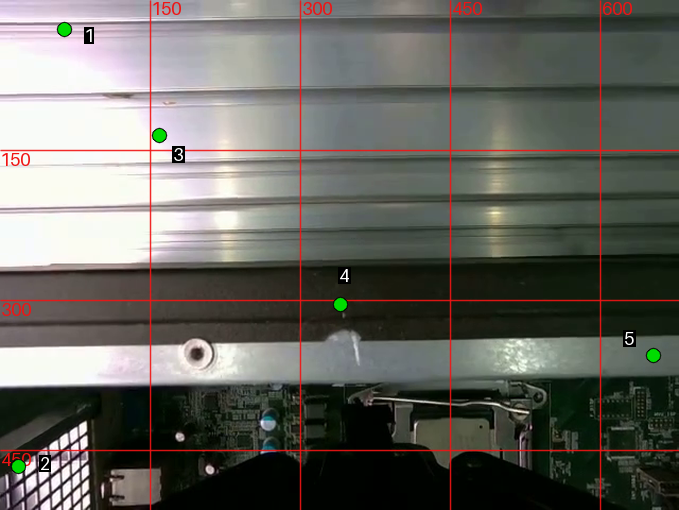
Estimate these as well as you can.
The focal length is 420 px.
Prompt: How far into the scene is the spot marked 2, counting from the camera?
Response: Roughly 138 mm

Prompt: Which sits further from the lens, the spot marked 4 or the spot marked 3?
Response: The spot marked 3

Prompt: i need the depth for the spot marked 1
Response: Roughly 224 mm

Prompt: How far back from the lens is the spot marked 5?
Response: Roughly 67 mm

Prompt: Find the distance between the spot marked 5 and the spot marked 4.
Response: Roughly 51 mm

